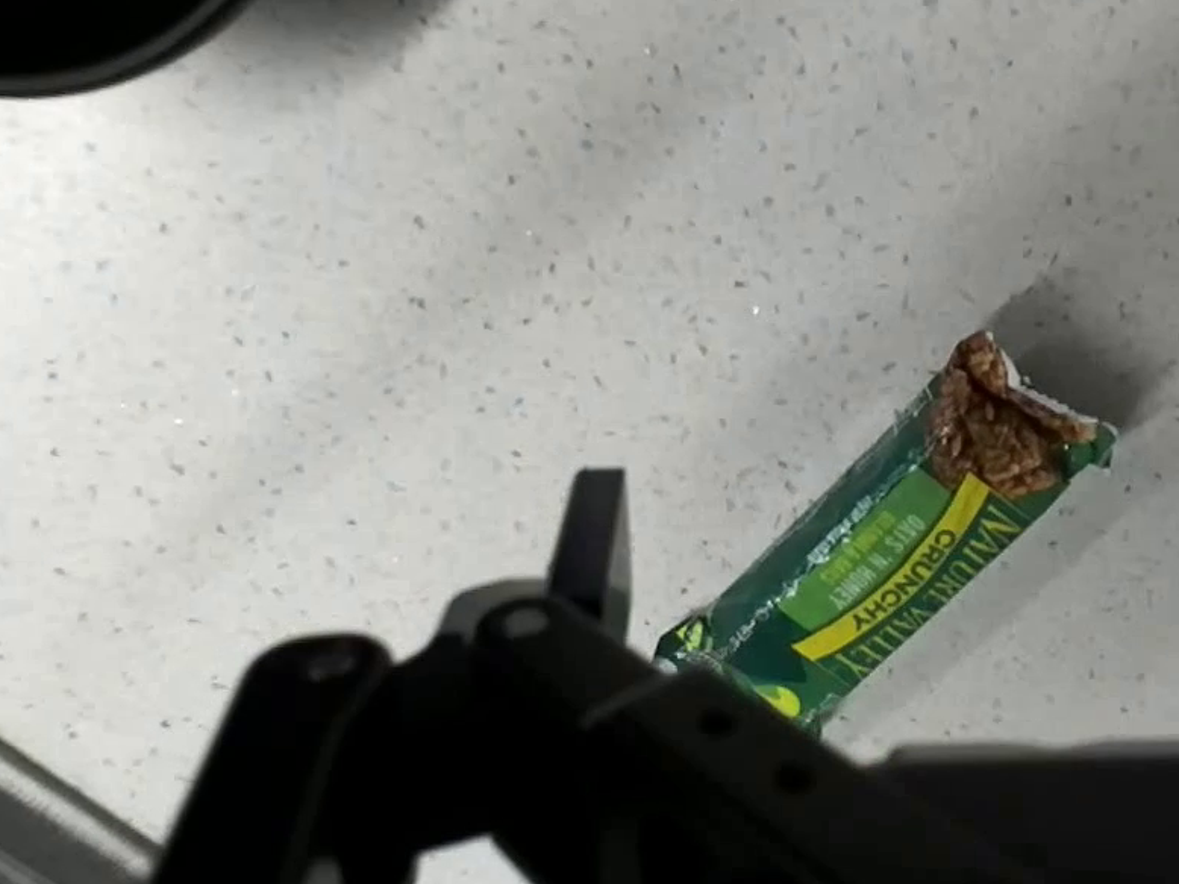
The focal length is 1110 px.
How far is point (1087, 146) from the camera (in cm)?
26.4
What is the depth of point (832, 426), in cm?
28.6
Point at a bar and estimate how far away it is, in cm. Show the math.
Position in the image: (882, 561)
Opposite edges: (830, 487), (947, 604)
Size in pixels = √((947 - 830)² + (604 - 487)²) = 165 px
True size ≈ 4.0 cm
Distance from the camera = focal length · true size / size in pixels = 1110 · 4.0 / 165 = 26.9 cm
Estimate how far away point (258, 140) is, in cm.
25.9
